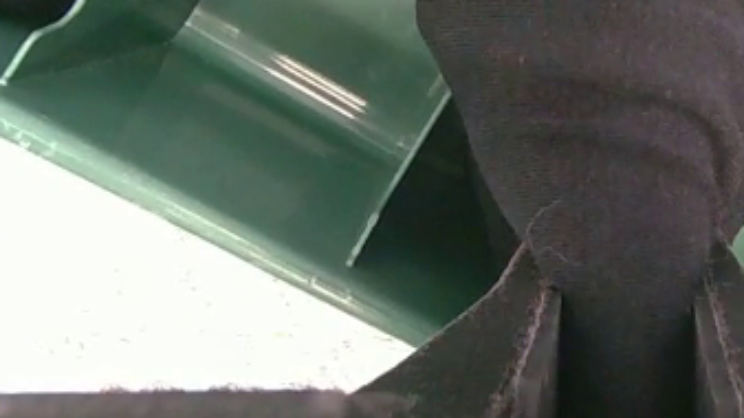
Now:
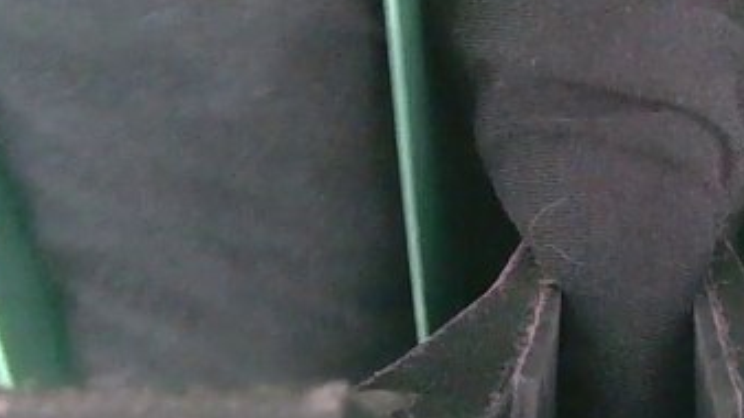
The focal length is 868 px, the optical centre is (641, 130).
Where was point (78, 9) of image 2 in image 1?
out of view
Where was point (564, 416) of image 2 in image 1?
on the gripper
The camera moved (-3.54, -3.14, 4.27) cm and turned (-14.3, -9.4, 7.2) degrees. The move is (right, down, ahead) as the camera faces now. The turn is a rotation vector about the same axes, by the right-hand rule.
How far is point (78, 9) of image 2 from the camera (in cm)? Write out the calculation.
Same point in image 1: out of view, so can't triangulate
Estimated depth ≈ 10.0 cm
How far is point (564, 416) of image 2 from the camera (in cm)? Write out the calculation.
Same point in image 1: it moves with the camera, so can't triangulate
Estimated depth ≈ 10.1 cm
